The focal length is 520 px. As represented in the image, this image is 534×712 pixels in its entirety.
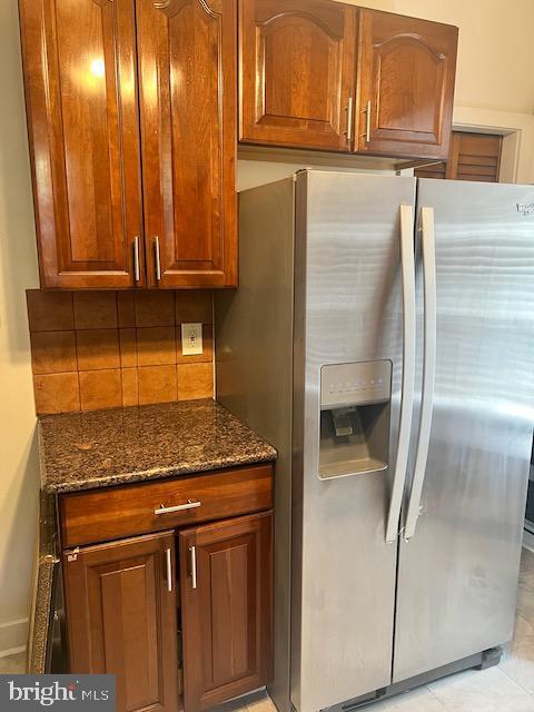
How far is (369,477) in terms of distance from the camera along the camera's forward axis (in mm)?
1582

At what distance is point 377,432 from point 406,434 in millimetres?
115

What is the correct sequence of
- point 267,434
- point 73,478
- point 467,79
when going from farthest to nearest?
point 467,79 > point 267,434 > point 73,478

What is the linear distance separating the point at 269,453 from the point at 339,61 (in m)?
1.31

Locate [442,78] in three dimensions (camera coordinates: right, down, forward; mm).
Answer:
(634, -1005, 1873)

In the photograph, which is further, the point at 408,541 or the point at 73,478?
the point at 408,541

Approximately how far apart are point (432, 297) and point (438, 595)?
3.41 ft

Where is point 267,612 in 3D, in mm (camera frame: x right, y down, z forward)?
(2, 842, 1699)

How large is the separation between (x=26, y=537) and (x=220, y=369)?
0.99 metres

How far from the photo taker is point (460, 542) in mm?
1772

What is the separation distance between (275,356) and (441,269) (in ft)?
1.83

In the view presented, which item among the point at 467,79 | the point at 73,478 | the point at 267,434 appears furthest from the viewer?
the point at 467,79

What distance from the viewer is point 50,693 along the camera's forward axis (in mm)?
1252

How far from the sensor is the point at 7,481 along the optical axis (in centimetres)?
193

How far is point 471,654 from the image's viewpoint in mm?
1913

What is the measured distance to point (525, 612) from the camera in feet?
7.55

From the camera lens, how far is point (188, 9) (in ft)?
5.07

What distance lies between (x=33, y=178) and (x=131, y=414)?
0.87m

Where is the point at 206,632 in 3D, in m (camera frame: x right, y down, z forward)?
(-0.19, 0.86, 1.60)

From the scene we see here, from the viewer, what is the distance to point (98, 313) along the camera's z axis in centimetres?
193

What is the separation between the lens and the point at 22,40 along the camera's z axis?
1.40 meters

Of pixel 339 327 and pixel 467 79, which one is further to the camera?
pixel 467 79
